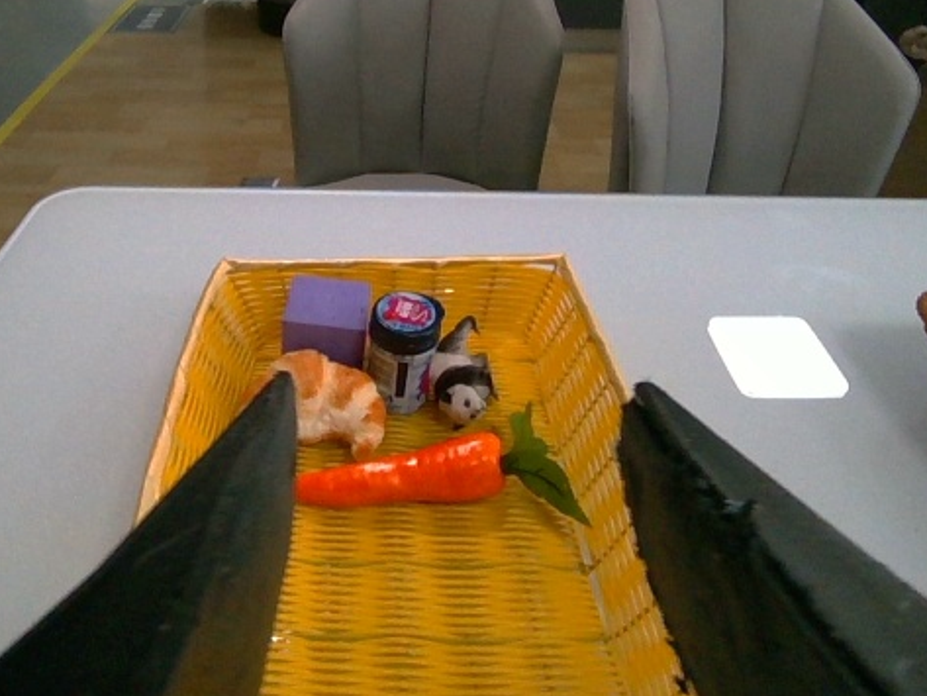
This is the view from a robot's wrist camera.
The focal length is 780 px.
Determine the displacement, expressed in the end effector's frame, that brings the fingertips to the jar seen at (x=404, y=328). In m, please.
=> right by 0.006 m, down by 0.230 m and forward by 0.328 m
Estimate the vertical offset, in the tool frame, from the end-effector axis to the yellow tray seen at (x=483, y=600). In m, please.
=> down by 0.315 m
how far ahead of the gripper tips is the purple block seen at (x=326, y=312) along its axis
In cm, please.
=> 36.7 cm
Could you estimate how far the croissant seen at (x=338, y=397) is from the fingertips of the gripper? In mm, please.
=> 414 mm
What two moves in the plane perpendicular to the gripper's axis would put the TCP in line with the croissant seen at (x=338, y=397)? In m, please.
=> left by 0.037 m and down by 0.272 m
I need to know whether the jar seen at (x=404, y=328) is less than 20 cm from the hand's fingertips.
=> no
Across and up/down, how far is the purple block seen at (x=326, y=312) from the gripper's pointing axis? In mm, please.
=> left by 47 mm and down by 245 mm
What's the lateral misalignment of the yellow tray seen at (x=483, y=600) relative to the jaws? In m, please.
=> right by 0.046 m
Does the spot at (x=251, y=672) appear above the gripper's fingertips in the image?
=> no
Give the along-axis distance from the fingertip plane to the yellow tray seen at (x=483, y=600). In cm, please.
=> 19.3 cm
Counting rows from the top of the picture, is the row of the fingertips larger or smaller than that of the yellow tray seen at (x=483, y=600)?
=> smaller
